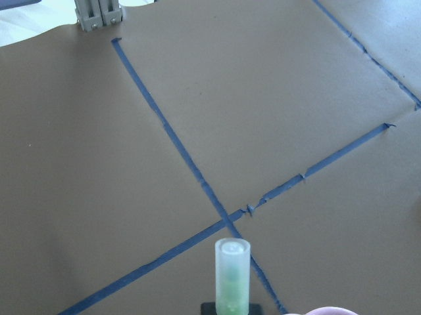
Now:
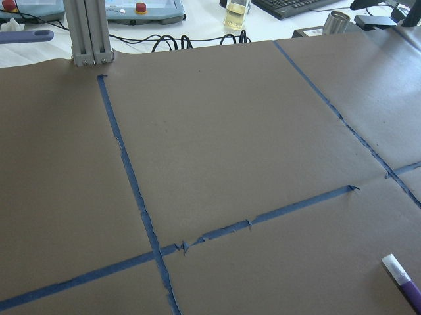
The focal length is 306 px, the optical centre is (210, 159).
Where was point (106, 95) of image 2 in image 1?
[126, 62]
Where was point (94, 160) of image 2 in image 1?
[139, 138]
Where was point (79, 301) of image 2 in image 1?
[172, 276]
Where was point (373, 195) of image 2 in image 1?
[407, 130]
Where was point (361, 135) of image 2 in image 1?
[387, 68]
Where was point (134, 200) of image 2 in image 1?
[191, 172]
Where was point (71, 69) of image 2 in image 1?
[80, 36]
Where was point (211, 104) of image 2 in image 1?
[236, 56]
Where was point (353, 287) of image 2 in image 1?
[402, 220]
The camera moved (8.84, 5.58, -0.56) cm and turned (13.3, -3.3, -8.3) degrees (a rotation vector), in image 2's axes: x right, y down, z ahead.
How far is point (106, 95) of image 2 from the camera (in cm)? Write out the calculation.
Match in image 1: (126, 62)
Lens distortion: small
With the camera's turn undone = (126, 62) rotated by (-13.3, 3.3, 8.3) degrees = (157, 128)
Parallax in x = 157 - 106 = 51 px
Pixels from centre = 157 - 210 = -53 px
Depth = (focal length * move right - pixels from centre * move ahead) / parallax = (306 * 8.84 - (-53) * (-0.56)) / 51 = (2705.04 - 29.68) / 51 = 2675.36 / 51 = 52.5 cm
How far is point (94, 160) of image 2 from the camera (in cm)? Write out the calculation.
Match in image 1: (139, 138)
Lens distortion: small
With the camera's turn undone = (139, 138) rotated by (-13.3, 3.3, 8.3) degrees = (156, 200)
Parallax in x = 156 - 94 = 62 px
Pixels from centre = 156 - 210 = -54 px
Depth = (focal length * move right - pixels from centre * move ahead) / parallax = (306 * 8.84 - (-54) * (-0.56)) / 62 = (2705.04 - 30.24) / 62 = 2674.8 / 62 = 43.1 cm
